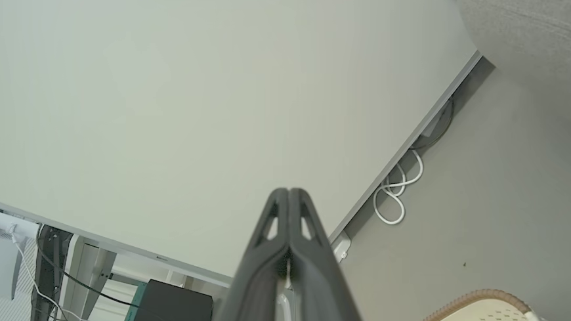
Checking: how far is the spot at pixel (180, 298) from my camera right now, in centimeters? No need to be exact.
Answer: Looks like 211 centimeters.
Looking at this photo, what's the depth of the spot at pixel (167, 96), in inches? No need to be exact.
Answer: It's 28 inches away.
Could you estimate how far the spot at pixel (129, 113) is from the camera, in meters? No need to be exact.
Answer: Close to 0.73 meters.
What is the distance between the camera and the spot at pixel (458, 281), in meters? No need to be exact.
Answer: Roughly 0.58 meters from the viewpoint.
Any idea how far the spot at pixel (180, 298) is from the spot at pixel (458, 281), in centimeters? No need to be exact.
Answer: About 197 centimeters.
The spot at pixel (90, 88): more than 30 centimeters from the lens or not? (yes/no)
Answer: Yes.
